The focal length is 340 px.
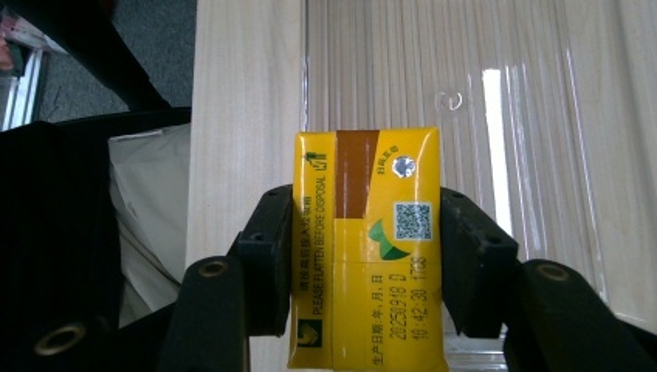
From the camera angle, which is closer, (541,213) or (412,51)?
(541,213)

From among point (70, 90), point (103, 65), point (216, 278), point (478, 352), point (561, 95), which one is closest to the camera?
point (216, 278)

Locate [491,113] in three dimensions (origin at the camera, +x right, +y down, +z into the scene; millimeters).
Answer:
(101, -45, 208)

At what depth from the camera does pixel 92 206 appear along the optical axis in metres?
0.297

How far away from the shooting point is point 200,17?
237 mm

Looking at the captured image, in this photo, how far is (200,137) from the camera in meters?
0.221

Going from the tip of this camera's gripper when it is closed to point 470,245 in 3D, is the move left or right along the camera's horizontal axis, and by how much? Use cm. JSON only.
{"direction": "right", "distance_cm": 1.9}

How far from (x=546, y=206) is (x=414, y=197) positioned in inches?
6.47

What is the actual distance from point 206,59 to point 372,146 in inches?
7.80

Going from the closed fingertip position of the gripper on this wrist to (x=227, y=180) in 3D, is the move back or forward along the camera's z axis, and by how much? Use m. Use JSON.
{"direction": "forward", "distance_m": 0.102}

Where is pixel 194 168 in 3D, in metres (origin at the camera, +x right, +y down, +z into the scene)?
(-0.086, -0.011, 0.217)

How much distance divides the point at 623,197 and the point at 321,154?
20.8 cm

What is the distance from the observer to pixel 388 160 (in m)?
0.073

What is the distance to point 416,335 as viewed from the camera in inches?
2.66

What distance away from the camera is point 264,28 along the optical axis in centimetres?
23.1

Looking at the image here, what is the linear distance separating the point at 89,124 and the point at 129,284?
0.233 metres

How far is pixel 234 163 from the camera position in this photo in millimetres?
216

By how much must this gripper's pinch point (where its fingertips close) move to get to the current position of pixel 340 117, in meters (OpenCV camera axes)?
(-0.001, -0.050, 0.103)

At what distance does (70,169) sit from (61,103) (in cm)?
88.1

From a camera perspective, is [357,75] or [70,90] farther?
[70,90]

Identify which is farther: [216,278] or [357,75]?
[357,75]

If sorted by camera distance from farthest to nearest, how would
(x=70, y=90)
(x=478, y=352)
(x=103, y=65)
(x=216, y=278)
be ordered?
1. (x=70, y=90)
2. (x=103, y=65)
3. (x=478, y=352)
4. (x=216, y=278)

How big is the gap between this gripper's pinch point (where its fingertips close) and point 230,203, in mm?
121

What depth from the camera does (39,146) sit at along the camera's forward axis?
0.319m

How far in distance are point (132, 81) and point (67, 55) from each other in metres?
0.819

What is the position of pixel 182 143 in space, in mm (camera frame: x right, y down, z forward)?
(-143, -42, 329)

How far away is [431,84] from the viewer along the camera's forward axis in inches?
8.45
